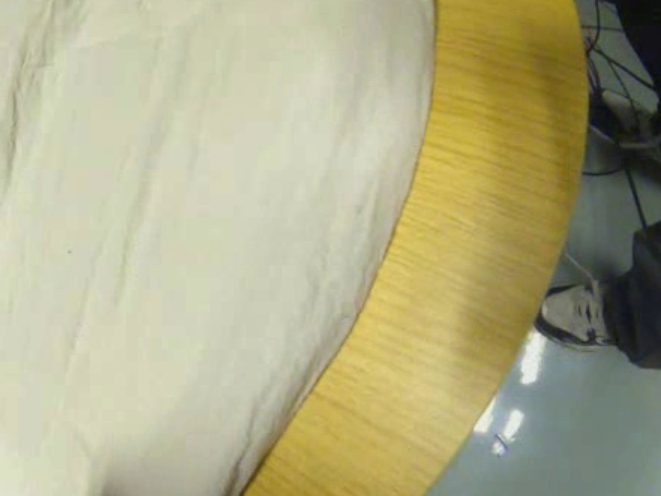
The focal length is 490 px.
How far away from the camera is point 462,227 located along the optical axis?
13.0 cm

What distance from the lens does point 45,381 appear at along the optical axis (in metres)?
0.16

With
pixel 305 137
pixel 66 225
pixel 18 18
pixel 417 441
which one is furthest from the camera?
pixel 18 18

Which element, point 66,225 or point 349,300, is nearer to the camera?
point 349,300

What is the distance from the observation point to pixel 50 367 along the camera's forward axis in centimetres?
16.3

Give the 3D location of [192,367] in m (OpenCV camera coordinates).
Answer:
(-0.042, 0.042, 0.140)

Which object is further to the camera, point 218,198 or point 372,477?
point 218,198

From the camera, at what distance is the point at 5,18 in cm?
25.7

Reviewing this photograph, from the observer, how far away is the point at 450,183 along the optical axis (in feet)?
0.44

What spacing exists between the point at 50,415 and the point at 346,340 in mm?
124

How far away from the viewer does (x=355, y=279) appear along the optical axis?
0.14 meters

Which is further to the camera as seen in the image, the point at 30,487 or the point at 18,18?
the point at 18,18

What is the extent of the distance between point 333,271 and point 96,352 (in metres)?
0.10

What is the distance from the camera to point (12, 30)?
0.793ft

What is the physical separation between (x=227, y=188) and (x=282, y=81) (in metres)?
0.05

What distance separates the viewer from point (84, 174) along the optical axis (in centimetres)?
18.7

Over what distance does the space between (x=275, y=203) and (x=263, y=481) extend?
9.5 centimetres

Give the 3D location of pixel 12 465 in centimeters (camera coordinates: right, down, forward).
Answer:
(-13.1, 10.8, 15.3)

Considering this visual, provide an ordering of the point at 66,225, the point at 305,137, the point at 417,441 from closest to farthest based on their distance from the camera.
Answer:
the point at 417,441, the point at 305,137, the point at 66,225

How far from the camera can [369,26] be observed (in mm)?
149

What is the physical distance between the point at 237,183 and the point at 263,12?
0.267 feet

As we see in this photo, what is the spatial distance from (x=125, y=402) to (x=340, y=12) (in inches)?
6.85

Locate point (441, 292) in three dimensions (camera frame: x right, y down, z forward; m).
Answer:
(0.031, 0.012, 0.128)
